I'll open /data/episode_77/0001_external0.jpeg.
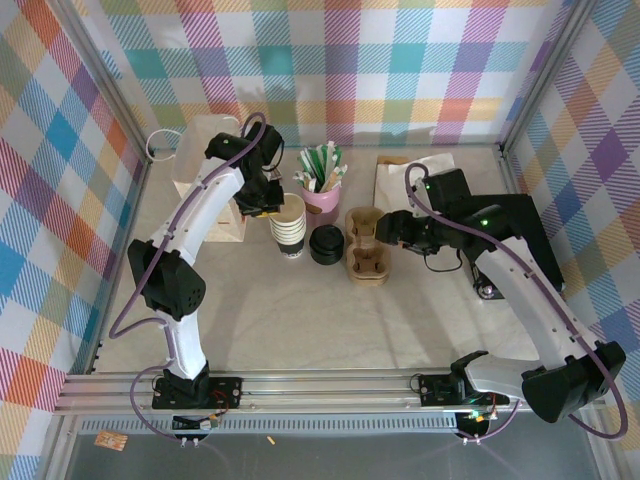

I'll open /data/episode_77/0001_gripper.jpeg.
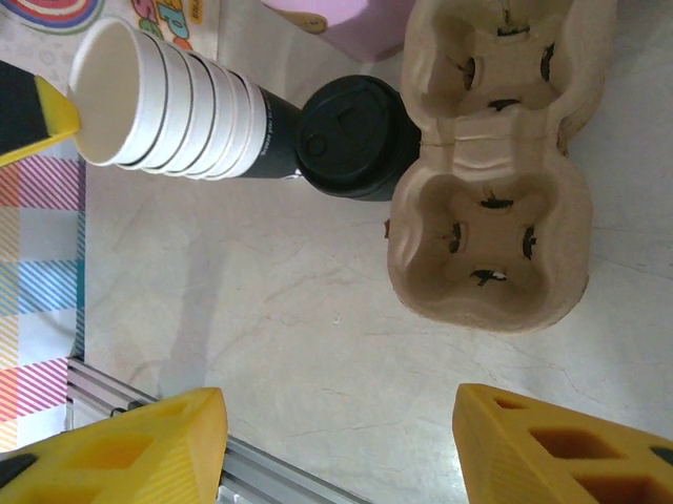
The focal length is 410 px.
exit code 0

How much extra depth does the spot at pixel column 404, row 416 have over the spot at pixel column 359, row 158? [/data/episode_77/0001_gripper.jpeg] 7.4 centimetres
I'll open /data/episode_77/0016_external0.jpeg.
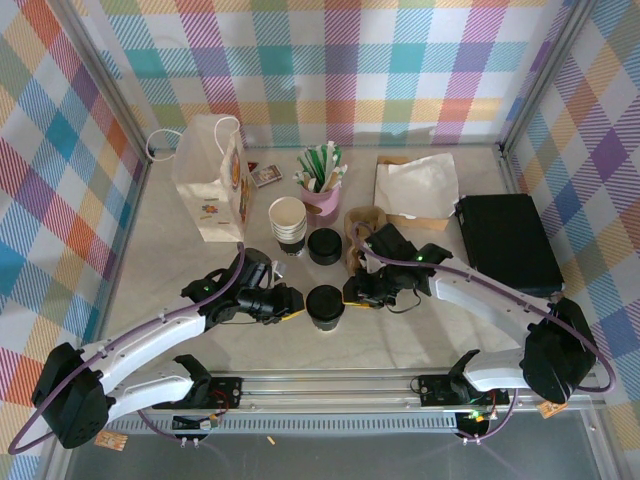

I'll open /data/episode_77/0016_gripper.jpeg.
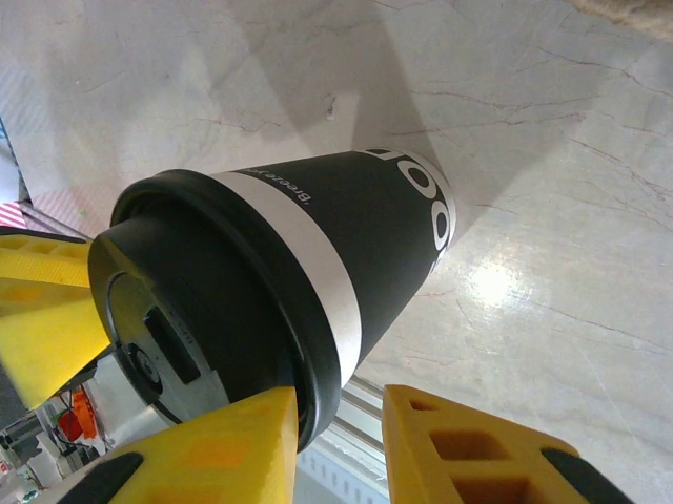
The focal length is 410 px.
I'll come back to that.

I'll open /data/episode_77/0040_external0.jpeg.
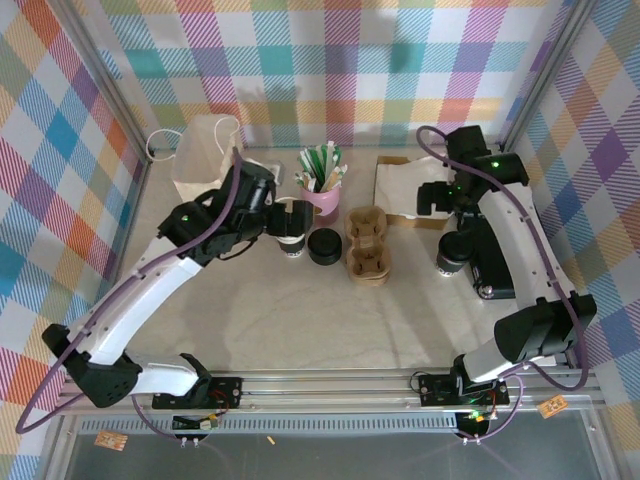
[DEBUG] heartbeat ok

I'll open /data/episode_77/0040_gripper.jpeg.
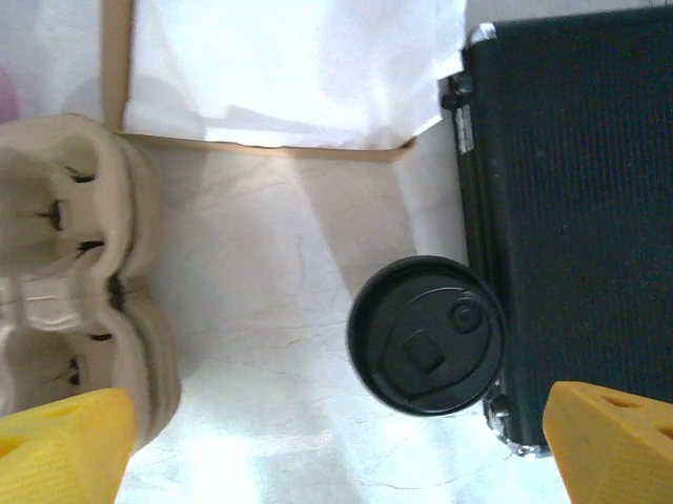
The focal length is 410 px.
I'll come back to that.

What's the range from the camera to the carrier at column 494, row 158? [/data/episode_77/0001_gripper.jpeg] 22.6 centimetres
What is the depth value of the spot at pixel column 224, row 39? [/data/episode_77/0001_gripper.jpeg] 47.5 centimetres
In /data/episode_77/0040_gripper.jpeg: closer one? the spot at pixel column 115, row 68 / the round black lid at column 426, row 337 the round black lid at column 426, row 337
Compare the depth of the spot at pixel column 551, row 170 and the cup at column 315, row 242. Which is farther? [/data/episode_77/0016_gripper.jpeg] the spot at pixel column 551, row 170
